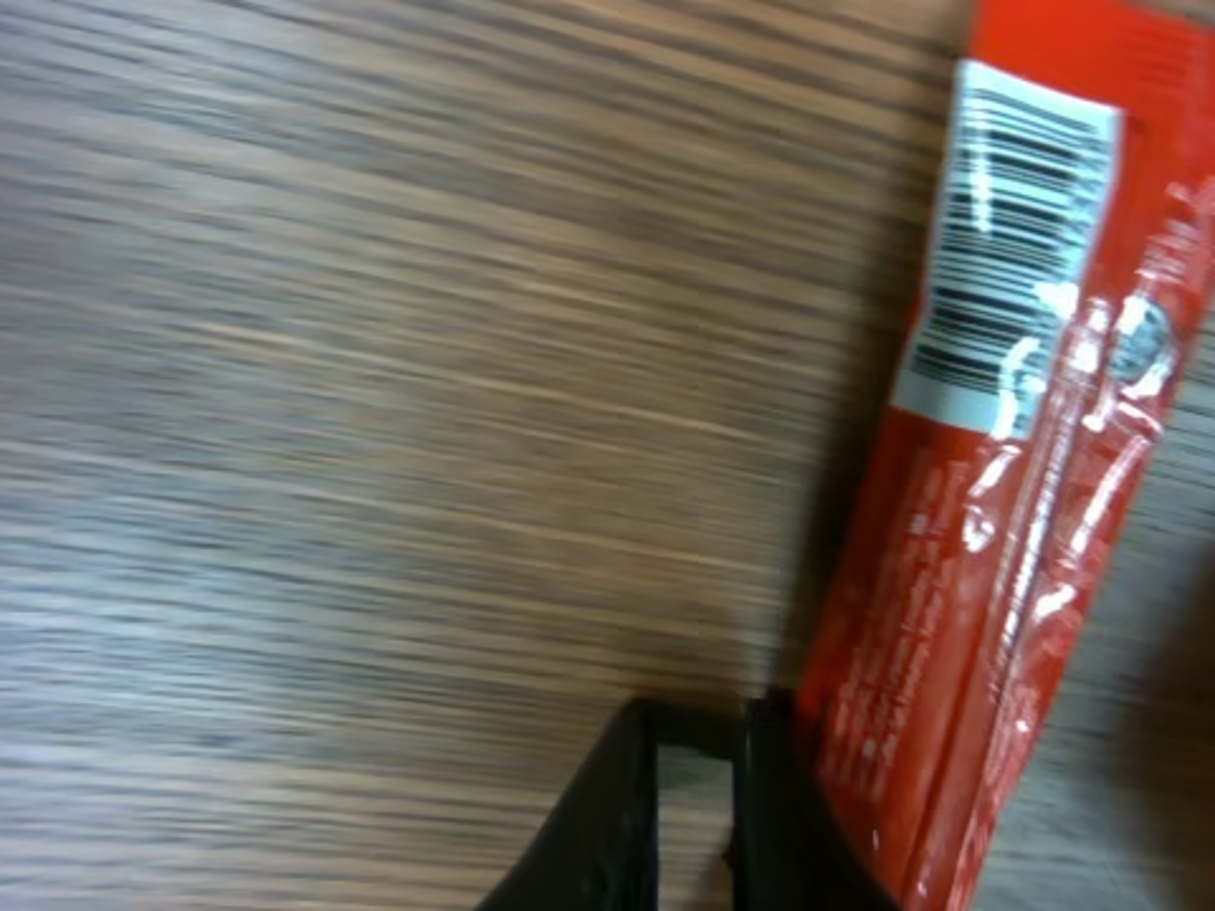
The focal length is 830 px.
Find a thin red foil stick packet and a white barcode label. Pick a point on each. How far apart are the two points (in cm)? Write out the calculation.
Thin red foil stick packet: at (1130, 112), depth ~ 7.6 cm
White barcode label: at (1028, 173), depth ~ 7.7 cm
Offset across the image ~ 1.1 cm
Depth offset = 7.7 - 7.6 = 0.1 cm
Total distance = sqrt(offset across the image**2 + depth offset**2) = sqrt(1.1**2 + 0.1**2) = 1.1 cm
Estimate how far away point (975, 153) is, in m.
0.077
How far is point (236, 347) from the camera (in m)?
0.078
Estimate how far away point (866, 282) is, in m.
0.084
